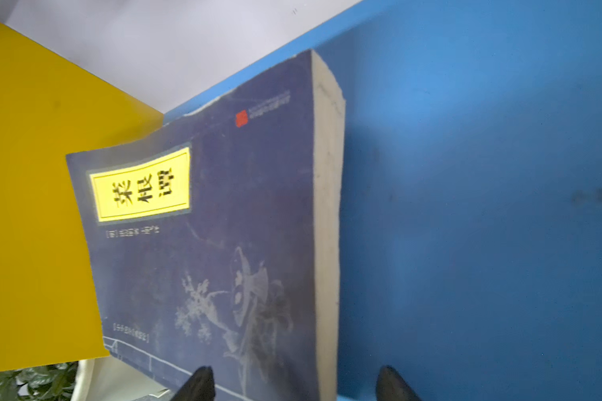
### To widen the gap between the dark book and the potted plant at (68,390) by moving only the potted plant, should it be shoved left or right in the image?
Left.

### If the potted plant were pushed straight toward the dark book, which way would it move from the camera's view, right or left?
Right.

